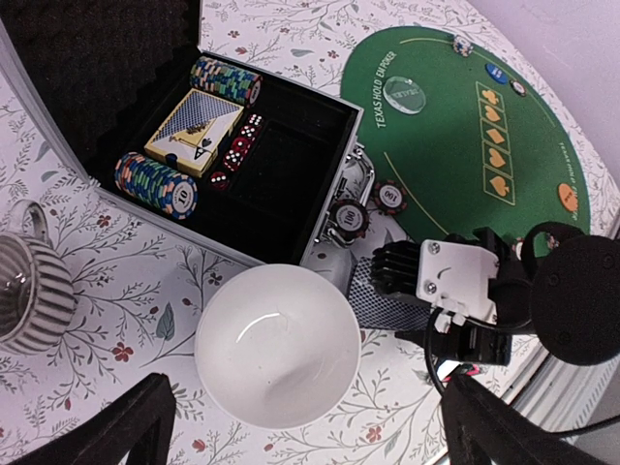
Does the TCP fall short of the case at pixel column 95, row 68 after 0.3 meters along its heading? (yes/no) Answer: no
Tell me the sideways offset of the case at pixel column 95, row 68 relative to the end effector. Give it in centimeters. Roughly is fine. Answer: 16 centimeters left
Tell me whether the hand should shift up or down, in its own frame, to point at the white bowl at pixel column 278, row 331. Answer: down
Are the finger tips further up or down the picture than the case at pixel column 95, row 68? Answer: down
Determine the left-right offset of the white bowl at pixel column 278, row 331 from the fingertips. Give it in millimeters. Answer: 25 millimeters left
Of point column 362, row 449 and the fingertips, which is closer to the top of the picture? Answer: the fingertips
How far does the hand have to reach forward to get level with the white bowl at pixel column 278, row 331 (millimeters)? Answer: 144 millimeters
